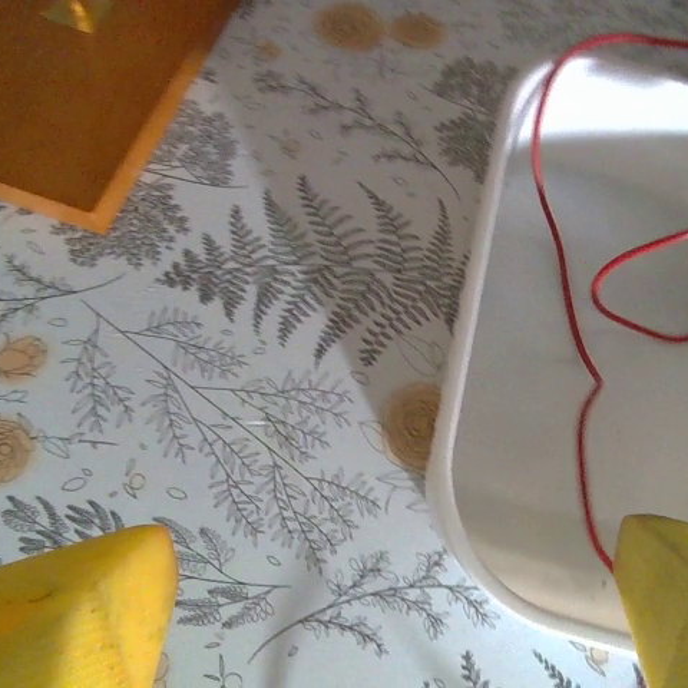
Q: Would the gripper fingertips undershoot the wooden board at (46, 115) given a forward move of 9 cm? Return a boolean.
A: true
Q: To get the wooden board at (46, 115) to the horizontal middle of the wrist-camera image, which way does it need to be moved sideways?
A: right
